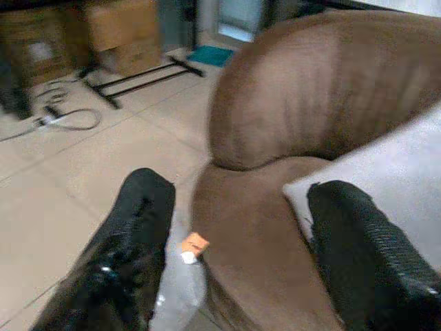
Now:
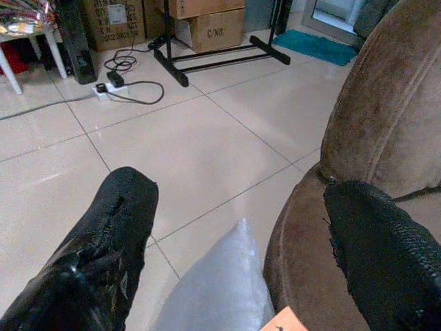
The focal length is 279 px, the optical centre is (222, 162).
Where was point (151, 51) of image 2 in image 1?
[80, 80]
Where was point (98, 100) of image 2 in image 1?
[39, 133]
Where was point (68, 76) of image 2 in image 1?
[6, 114]
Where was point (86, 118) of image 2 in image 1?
[32, 151]
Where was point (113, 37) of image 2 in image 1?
[40, 72]
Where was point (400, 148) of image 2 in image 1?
[243, 139]
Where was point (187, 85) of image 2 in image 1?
[118, 107]
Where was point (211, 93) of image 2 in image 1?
[141, 112]
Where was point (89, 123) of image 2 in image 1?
[36, 155]
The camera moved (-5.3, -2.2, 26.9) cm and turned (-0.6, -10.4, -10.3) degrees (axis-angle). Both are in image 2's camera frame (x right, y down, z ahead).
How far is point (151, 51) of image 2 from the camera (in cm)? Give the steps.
In image 1: (80, 80)
Lens distortion: small
With the camera's turn undone = (80, 80) rotated by (0.6, 10.4, 10.3) degrees = (154, 64)
Disparity in y = 64 - 51 = 13 px
Pixels from centre = 64 - 162 = -98 px
Depth = (focal length * move down - pixels from centre * move ahead) / disparity = (279 * (-2.2) - (-98) * 26.9) / 13 = (-613.8 - (-2636.2)) / 13 = 2022.4 / 13 = 155.6 cm
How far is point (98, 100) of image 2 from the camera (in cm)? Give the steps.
In image 1: (39, 133)
Lens distortion: small
With the camera's turn undone = (39, 133) rotated by (0.6, 10.4, 10.3) degrees = (111, 108)
Disparity in x = 111 - 98 = 13 px
Pixels from centre = 111 - 222 = -111 px
Depth = (focal length * move right - pixels from centre * move ahead) / disparity = (279 * (-5.3) - (-111) * 26.9) / 13 = (-1478.7 - (-2985.9)) / 13 = 1507.2 / 13 = 115.9 cm
